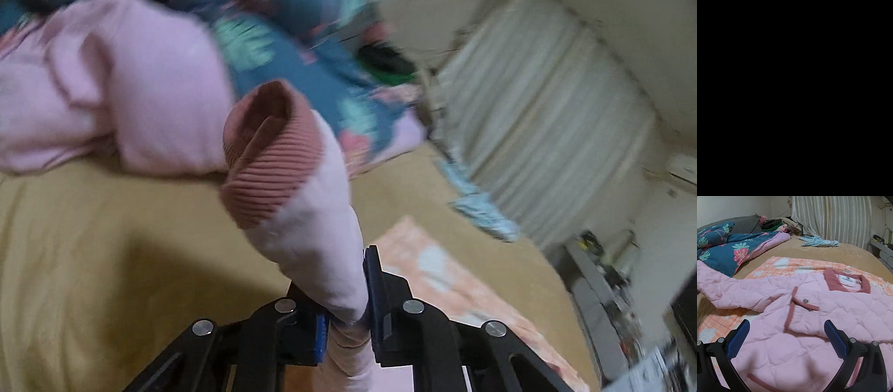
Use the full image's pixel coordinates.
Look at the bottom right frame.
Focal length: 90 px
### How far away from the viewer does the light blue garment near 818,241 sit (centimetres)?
94.3 centimetres

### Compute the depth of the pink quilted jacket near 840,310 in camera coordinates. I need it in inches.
8.7 inches

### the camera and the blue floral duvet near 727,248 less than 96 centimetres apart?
yes

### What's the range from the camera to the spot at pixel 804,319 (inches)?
8.2 inches

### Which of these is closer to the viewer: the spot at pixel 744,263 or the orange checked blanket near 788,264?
the orange checked blanket near 788,264

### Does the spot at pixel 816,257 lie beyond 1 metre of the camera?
no

